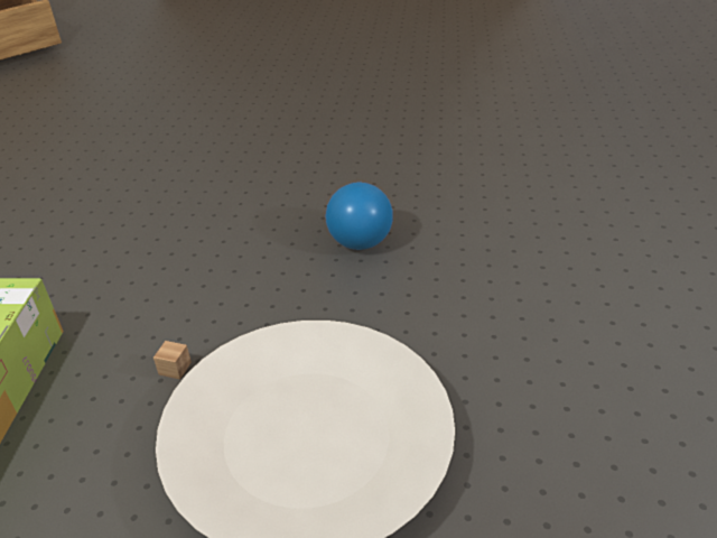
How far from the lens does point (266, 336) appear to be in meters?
0.558

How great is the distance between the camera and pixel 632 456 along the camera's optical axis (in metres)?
0.478

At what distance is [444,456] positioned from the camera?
0.457 metres

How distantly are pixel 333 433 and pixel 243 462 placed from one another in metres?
0.068

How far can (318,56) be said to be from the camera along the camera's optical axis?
3.657 ft

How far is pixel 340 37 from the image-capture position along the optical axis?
1183 mm

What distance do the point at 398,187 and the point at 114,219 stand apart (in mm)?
324

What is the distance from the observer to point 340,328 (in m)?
0.561

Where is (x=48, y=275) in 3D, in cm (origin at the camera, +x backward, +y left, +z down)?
(-66.6, 31.6, 0.6)

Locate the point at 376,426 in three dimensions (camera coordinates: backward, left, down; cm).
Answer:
(-49.9, -1.3, 11.7)

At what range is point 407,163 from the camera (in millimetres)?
818

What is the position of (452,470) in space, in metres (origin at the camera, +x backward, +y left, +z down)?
(-0.472, -0.065, 0.140)

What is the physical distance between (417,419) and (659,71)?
0.751 m

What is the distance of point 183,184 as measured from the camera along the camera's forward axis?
800 millimetres

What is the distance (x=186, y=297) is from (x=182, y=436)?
180 millimetres

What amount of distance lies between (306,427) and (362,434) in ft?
0.138

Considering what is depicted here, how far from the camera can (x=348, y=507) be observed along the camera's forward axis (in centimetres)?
44.3

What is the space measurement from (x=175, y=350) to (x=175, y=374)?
0.067ft
